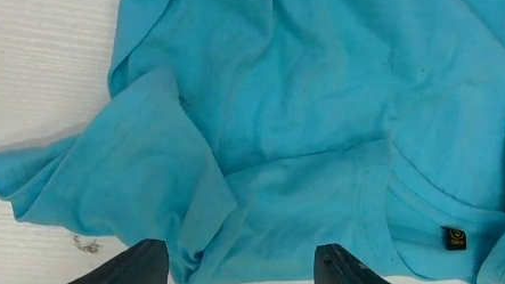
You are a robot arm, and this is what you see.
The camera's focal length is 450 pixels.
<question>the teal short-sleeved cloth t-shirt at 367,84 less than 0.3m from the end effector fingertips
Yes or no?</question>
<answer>yes</answer>
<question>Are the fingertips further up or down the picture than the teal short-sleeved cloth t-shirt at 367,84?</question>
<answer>down</answer>
